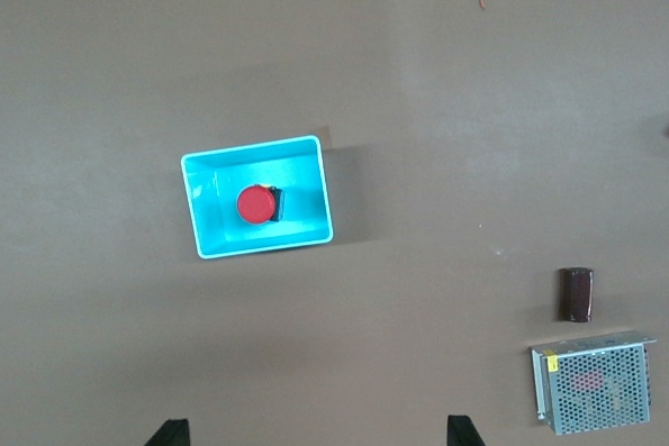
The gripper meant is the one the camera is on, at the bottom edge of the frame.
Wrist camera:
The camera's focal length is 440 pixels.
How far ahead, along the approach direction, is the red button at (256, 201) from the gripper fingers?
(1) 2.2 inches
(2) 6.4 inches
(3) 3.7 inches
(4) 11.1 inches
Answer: (4) 11.1 inches
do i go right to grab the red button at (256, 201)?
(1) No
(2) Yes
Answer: (1) No
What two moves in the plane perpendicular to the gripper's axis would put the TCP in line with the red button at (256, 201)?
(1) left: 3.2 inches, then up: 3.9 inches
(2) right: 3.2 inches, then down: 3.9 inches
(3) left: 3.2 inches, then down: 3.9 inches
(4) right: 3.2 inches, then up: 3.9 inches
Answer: (1) left: 3.2 inches, then up: 3.9 inches
